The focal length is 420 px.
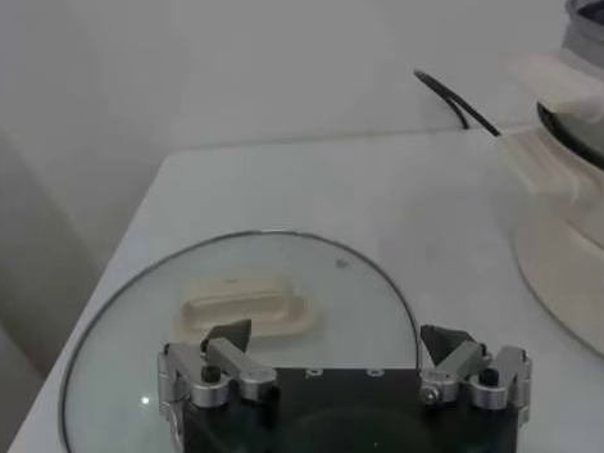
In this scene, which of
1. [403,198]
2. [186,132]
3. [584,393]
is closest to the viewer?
[584,393]

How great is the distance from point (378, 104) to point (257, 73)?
17.5cm

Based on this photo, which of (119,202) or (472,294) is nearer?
(472,294)

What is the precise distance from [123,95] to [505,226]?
508mm

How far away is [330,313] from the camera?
0.357 meters

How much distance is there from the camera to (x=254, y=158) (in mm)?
602

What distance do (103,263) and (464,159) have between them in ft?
1.964

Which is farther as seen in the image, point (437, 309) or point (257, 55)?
point (257, 55)

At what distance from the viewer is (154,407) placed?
30.3 cm

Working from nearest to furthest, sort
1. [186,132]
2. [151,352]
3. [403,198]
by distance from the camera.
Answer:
1. [151,352]
2. [403,198]
3. [186,132]

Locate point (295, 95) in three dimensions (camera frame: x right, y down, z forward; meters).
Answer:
(-0.008, -0.181, 0.590)

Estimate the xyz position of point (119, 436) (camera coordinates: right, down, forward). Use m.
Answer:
(-0.124, 0.143, 0.287)

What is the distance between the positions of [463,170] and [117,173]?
49.4 cm

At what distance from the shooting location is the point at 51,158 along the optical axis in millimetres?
621

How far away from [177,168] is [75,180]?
173 millimetres

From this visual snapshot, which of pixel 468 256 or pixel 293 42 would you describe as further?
pixel 293 42

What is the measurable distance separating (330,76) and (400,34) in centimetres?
10.5

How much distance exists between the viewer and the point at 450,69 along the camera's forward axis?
0.575 metres

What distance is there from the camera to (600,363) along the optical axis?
0.305 metres

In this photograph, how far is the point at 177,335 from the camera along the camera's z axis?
1.063 feet

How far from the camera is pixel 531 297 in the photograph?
36.2cm

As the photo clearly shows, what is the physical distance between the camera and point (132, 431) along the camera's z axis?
290mm

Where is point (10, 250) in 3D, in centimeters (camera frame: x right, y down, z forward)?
(-47.9, 4.0, 70.3)
